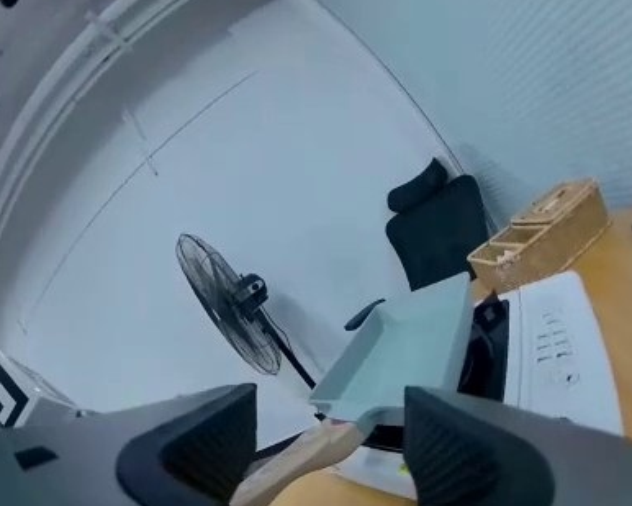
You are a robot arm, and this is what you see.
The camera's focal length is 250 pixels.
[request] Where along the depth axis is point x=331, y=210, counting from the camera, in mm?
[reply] 1179mm
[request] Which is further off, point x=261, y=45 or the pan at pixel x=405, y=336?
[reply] Point x=261, y=45
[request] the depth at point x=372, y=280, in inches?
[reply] 47.8in
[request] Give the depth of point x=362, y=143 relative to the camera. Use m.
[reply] 1.097m
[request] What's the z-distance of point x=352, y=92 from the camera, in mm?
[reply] 1043mm
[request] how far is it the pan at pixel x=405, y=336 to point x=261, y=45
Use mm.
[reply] 1462mm
